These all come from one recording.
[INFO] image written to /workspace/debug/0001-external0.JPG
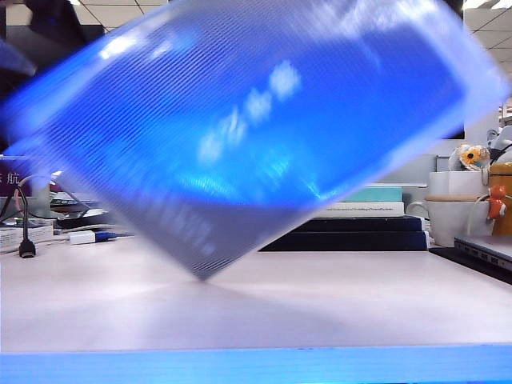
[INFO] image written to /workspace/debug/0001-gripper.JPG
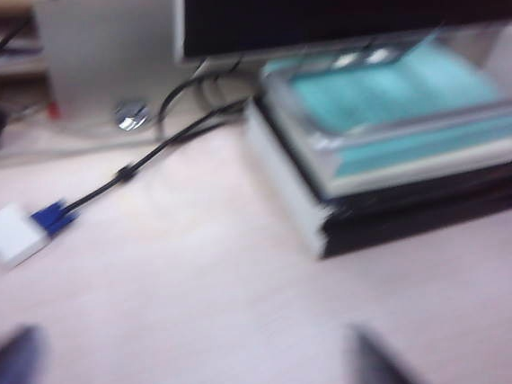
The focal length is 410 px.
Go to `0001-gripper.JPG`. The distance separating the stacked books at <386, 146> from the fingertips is 354 millimeters.
